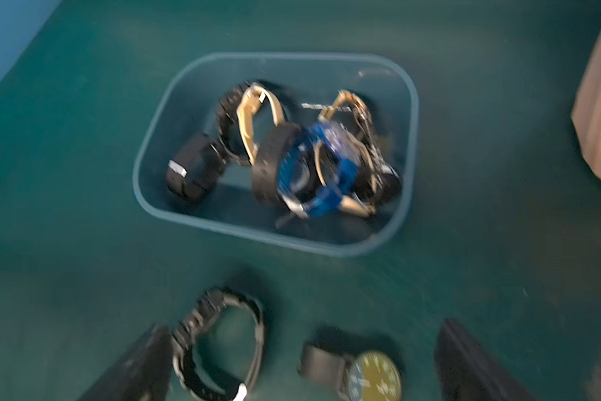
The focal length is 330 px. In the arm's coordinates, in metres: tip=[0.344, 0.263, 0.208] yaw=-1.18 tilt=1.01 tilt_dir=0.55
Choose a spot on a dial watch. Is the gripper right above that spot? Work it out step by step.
Dial watch: at (375, 383)
Where the gripper would land: (353, 359)
Gap right in the image ~ 0.015 m
Gap up in the image ~ -0.014 m
Image right, in the arm's axes = (cos(yaw), sin(yaw)) = (cos(-1.18), sin(-1.18)) = (0.381, -0.925)
Image up, in the arm's axes = (-sin(yaw), cos(yaw)) = (0.925, 0.381)
Move = gap right * image right + gap up * image up = 0.015 * (0.381, -0.925) + (-0.014) * (0.925, 0.381) = (-0.007, -0.019) m
New position = tip + move = (0.344, 0.263) + (-0.007, -0.019) = (0.337, 0.244) m
Distance to move = sqrt((-0.007)**2 + (-0.019)**2) = 0.02025 m
Lined up (within 0.02 m)? 0.02025 >= 0.02, so no
